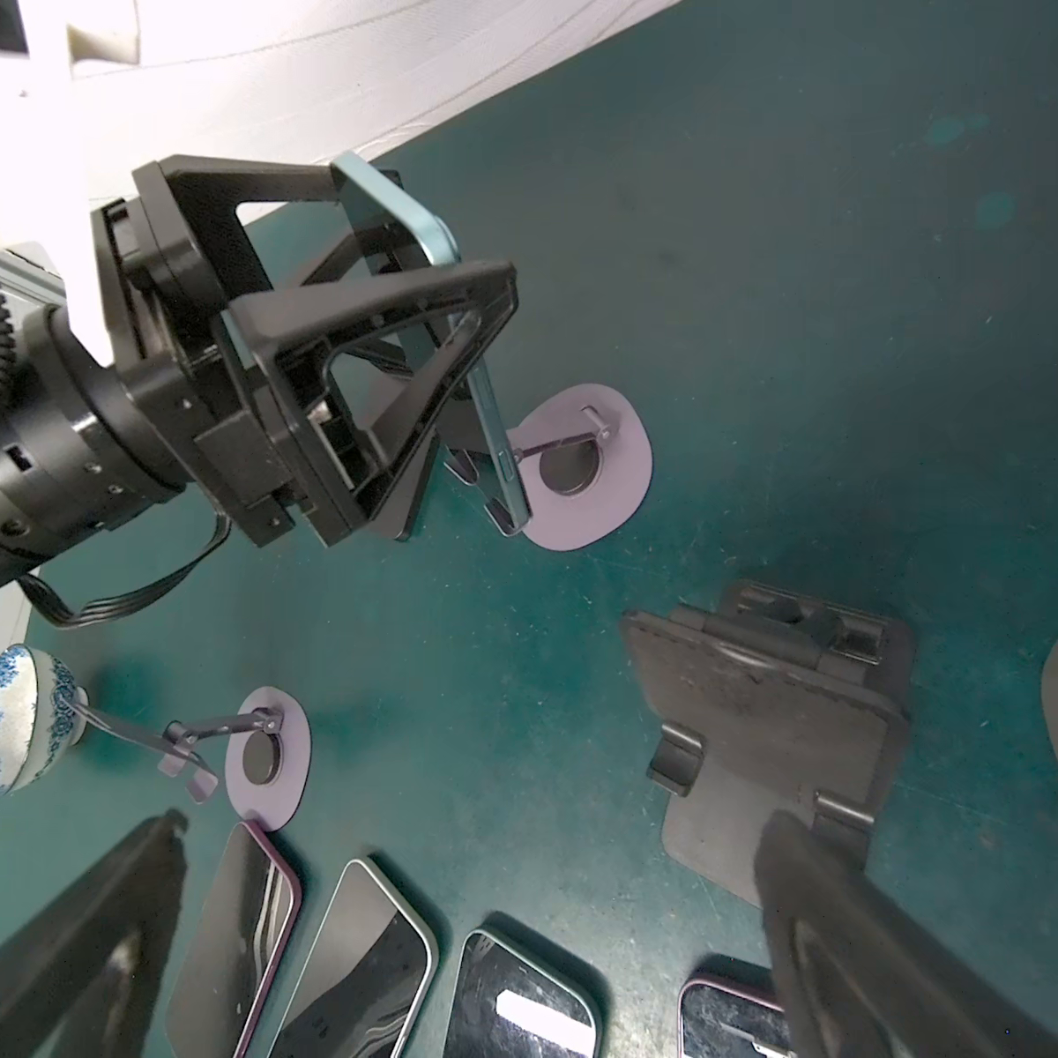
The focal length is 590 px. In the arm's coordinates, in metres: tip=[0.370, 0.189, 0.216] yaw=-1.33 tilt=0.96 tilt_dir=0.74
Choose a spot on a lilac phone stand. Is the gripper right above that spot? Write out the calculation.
Lilac phone stand: at (600, 459)
Where the gripper would land: (701, 778)
Error right in the picture ≈ -0.042 m
Error up in the picture ≈ 0.141 m
Picture right, in the arm's axes = (cos(yaw), sin(yaw)) = (cos(-1.33), sin(-1.33)) = (0.238, -0.971)
Picture up, in the arm's axes = (-sin(yaw), cos(yaw)) = (0.971, 0.238)
Move = error right * picture right + error up * picture up = -0.042 * (0.238, -0.971) + 0.141 * (0.971, 0.238) = (0.127, 0.074) m
Goal = tip + move = (0.370, 0.189) + (0.127, 0.074) = (0.497, 0.263) m
Length of the move = sqrt(0.127^2 + 0.074^2) = 0.147 m
Lined up (within 0.02 m)? 0.147 >= 0.02, so no
